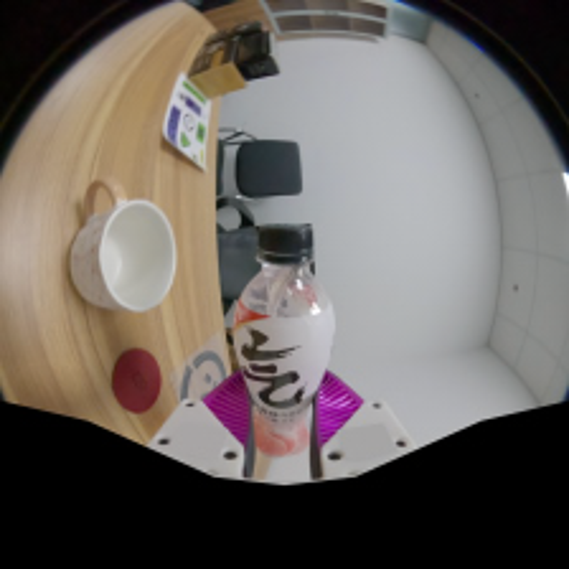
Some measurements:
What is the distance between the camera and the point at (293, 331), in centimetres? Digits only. 9.1
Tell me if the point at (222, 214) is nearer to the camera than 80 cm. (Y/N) N
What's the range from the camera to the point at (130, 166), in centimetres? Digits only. 19.9
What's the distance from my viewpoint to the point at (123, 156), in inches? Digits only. 7.1
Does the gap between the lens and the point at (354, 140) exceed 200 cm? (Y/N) N
